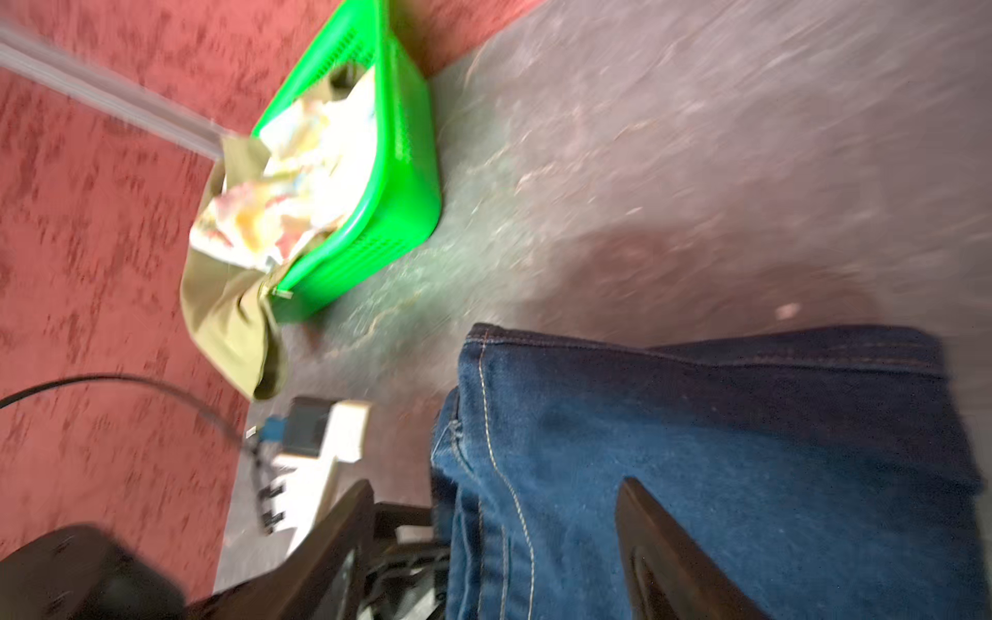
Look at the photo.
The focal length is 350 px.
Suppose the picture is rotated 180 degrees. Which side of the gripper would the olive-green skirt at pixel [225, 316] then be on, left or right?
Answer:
Right
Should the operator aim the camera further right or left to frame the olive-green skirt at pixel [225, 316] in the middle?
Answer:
Left
